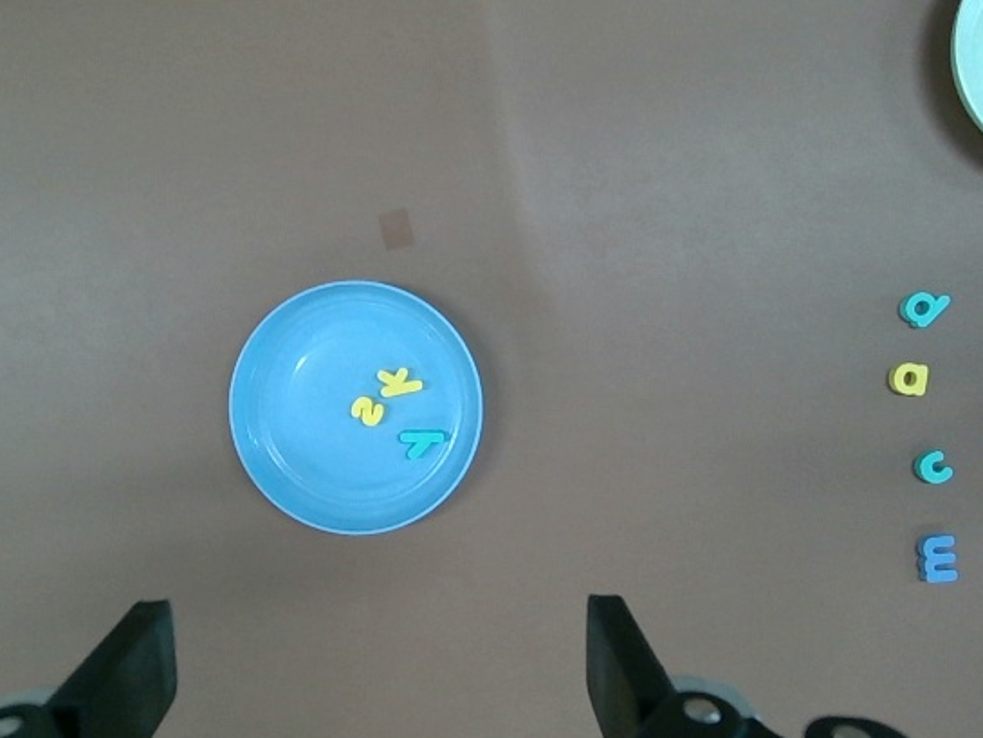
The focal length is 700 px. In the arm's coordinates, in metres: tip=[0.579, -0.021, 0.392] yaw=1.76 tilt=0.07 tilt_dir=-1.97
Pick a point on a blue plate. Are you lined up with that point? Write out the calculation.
Blue plate: pixel (343, 475)
Where the gripper would land: (443, 400)
Offset right in the image: about -0.082 m
Offset up in the image: about -0.060 m
Image right, in the arm's axes = (cos(yaw), sin(yaw)) = (cos(1.76), sin(1.76)) = (-0.188, 0.982)
Image up, in the arm's axes = (-sin(yaw), cos(yaw)) = (-0.982, -0.188)
Move = offset right * image right + offset up * image up = -0.082 * (-0.188, 0.982) + (-0.060) * (-0.982, -0.188) = (0.074, -0.069) m
Goal = tip + move = (0.579, -0.021) + (0.074, -0.069) = (0.653, -0.090) m
Length of the move = sqrt(0.074^2 + (-0.069)^2) = 0.101 m
Lined up (within 0.02 m)? 0.101 >= 0.02, so no
